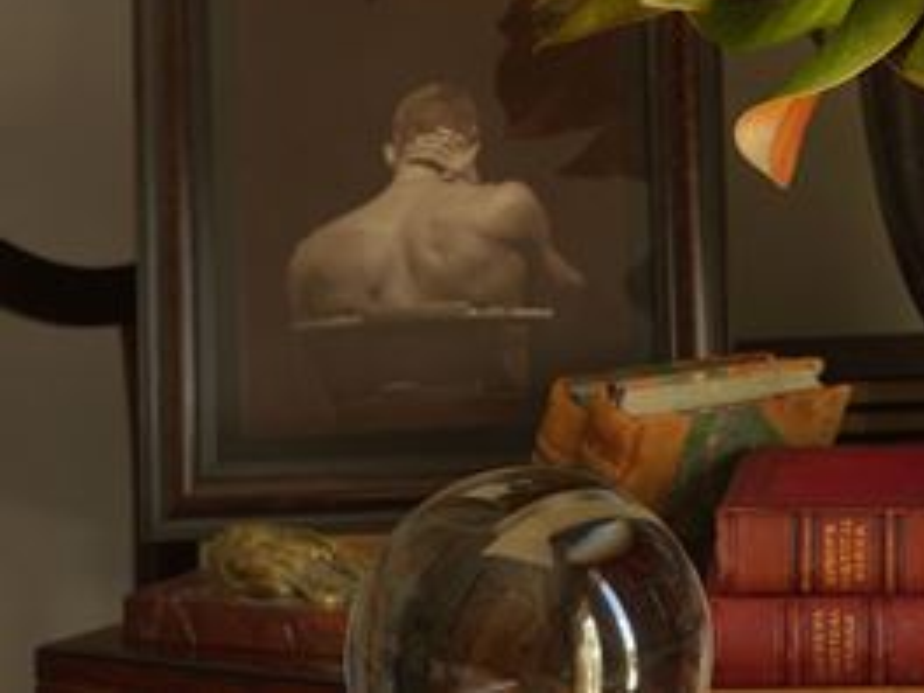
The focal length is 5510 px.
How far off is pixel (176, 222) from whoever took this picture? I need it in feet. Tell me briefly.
The camera is 7.8 feet from pixel (176, 222).

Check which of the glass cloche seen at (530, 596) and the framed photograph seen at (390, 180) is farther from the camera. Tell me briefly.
The more distant is the framed photograph.

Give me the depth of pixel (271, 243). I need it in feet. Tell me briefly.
Close to 7.9 feet.

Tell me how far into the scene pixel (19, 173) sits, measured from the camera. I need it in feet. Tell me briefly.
That's 8.8 feet.

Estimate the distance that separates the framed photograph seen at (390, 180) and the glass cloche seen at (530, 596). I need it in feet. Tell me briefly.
They're about 1.6 feet apart.

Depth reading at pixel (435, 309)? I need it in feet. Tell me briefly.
The depth is 7.9 feet.

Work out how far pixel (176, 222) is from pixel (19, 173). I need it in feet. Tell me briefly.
Somewhere around 1.0 feet.

